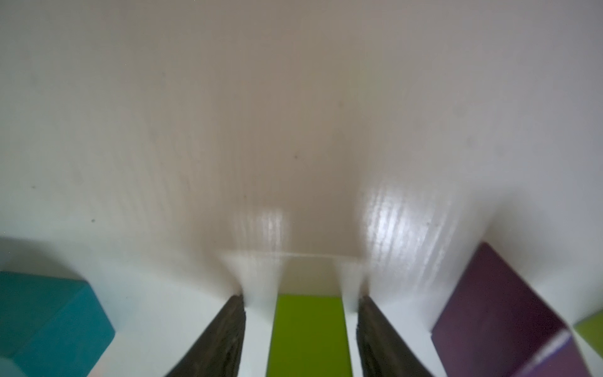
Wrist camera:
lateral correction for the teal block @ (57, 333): left
